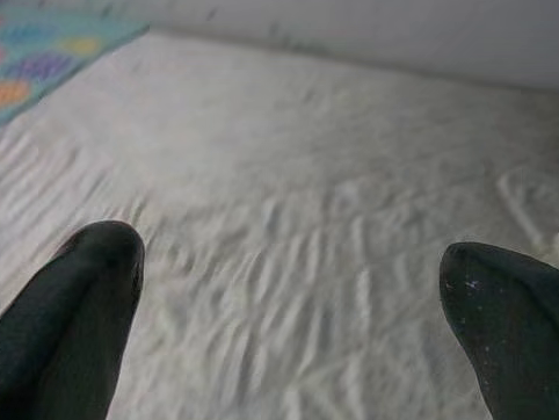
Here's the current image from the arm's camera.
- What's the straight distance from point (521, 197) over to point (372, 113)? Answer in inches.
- about 14.0 inches
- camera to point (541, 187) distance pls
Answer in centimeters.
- about 88.0 centimeters
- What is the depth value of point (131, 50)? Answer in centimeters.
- about 117.3 centimeters
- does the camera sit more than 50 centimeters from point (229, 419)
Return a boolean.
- false
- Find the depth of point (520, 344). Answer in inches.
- about 2.9 inches
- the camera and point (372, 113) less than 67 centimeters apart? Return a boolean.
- false
